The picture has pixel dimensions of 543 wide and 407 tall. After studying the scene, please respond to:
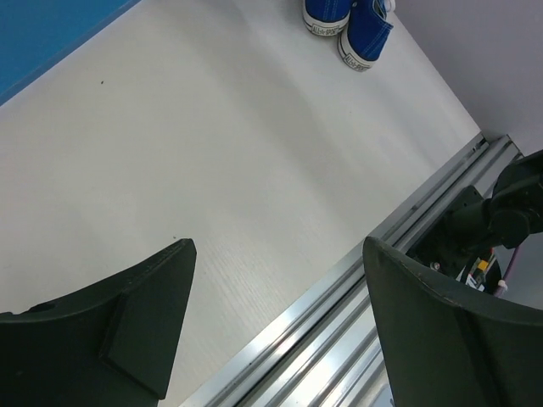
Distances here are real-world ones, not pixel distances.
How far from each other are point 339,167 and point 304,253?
131 mm

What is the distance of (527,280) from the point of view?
1.701 feet

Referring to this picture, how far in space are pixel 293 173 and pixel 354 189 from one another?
0.09 metres

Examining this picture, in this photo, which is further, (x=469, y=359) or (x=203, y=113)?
(x=203, y=113)

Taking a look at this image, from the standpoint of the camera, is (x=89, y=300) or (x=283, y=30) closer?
(x=89, y=300)

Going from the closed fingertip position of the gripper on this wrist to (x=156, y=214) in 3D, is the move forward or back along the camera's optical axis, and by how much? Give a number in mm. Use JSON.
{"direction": "forward", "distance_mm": 159}

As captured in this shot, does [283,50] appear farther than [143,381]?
Yes

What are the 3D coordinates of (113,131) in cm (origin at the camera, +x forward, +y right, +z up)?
(31.7, -15.7, 7.0)

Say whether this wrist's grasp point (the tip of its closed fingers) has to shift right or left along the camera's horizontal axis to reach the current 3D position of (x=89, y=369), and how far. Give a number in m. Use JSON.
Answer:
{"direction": "left", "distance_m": 0.040}

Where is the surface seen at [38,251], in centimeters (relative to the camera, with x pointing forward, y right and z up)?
(25.9, -18.8, -3.7)

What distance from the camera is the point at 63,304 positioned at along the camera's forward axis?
0.08m

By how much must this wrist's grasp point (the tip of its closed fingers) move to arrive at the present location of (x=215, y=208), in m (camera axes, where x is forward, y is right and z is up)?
(0.187, -0.062, 0.015)

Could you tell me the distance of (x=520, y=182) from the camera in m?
0.36

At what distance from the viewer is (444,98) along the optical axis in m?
0.59

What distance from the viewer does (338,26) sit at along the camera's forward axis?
479 mm

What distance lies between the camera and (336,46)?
0.51 metres

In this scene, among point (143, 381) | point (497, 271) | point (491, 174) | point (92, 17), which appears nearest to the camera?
point (143, 381)

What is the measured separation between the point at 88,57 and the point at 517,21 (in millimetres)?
659

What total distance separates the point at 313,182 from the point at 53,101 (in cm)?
27.8

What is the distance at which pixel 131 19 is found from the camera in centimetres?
36.8

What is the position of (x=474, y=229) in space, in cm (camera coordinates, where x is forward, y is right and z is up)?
(42.3, 25.6, -3.3)

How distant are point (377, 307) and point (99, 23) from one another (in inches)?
15.19

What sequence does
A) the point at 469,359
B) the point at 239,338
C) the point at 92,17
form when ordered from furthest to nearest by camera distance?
the point at 92,17 → the point at 239,338 → the point at 469,359

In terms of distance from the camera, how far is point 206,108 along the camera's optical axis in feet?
1.22

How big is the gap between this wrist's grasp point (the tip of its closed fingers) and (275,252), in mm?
201

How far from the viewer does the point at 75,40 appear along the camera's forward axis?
1.067 feet

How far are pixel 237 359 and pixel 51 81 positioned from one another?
31.0cm
